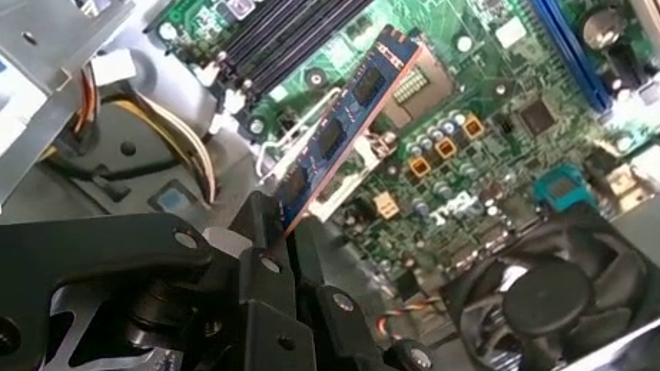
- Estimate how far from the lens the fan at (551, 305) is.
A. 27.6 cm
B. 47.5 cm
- A
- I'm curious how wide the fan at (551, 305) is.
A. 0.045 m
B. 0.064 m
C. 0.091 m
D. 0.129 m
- C
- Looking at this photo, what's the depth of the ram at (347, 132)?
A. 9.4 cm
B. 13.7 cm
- B
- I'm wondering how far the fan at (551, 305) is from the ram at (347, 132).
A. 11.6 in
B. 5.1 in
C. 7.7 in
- C
